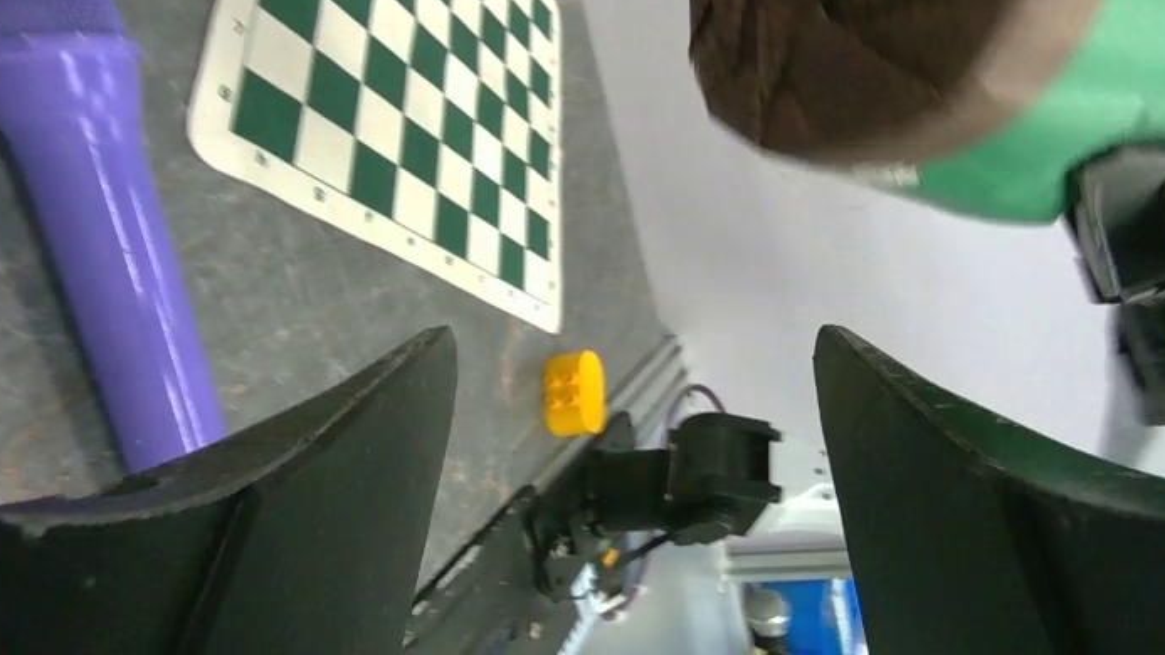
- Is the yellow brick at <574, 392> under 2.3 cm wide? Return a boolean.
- false
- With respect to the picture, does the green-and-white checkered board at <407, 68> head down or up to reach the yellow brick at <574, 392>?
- down
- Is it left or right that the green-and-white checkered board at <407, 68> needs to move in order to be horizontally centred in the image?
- right
